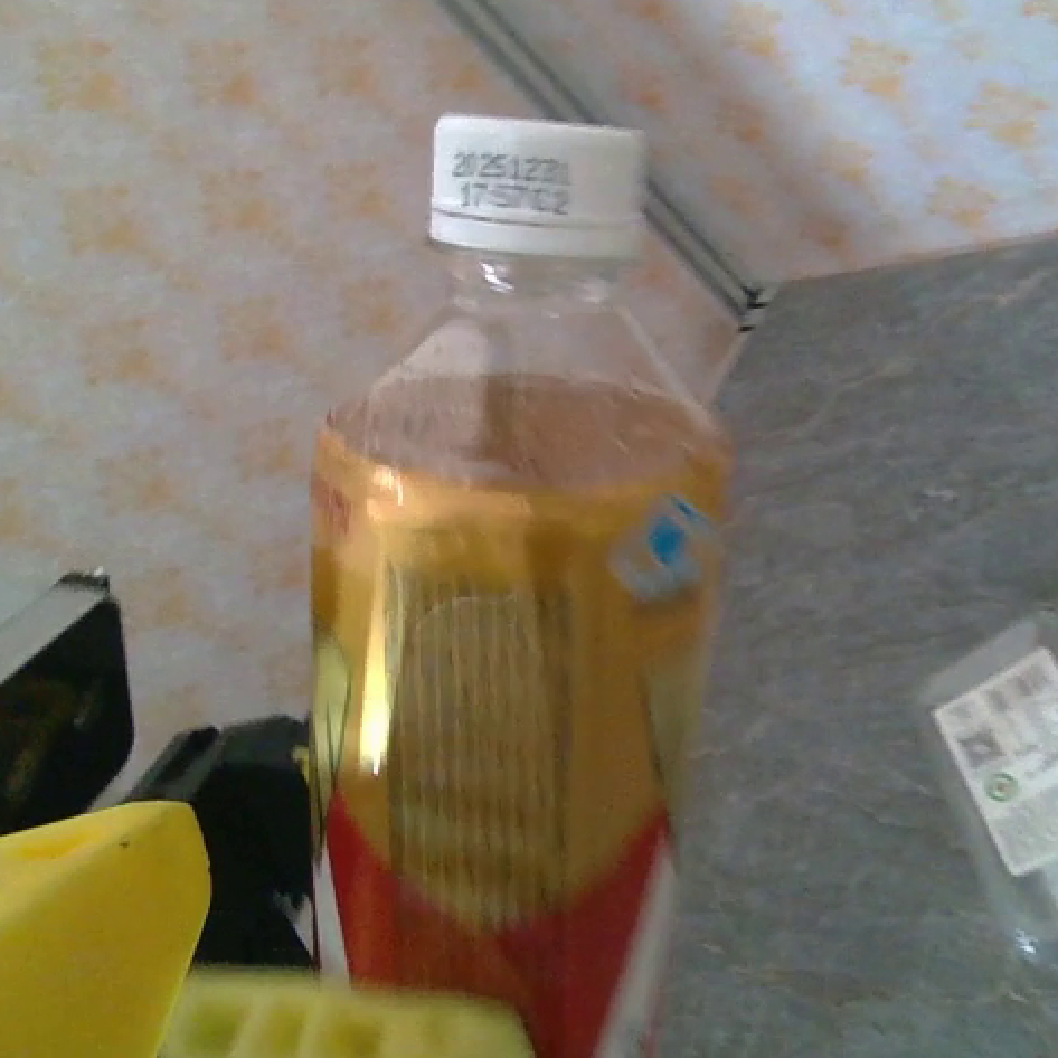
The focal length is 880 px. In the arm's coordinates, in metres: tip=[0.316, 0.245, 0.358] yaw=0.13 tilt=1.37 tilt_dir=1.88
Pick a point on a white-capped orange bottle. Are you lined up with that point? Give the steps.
White-capped orange bottle: pixel (520, 493)
Where the gripper would land if it went straight down: right of the picture
Offset right in the picture ≈ -0.007 m
Offset up in the picture ≈ 0.048 m
Picture right, in the arm's axes = (cos(yaw), sin(yaw)) = (cos(0.13), sin(0.13)) = (0.992, 0.130)
Picture up, in the arm's axes = (-sin(yaw), cos(yaw)) = (-0.130, 0.992)
Move = offset right × picture right + offset up × picture up = -0.007 × (0.992, 0.130) + 0.048 × (-0.130, 0.992) = (-0.013, 0.047) m
Target = tip + move = (0.316, 0.245) + (-0.013, 0.047) = (0.303, 0.292) m
Distance to move = √((-0.013)² + 0.047²) = 0.049 m
Lined up (within 0.02 m)? 0.049 ≥ 0.02, so no
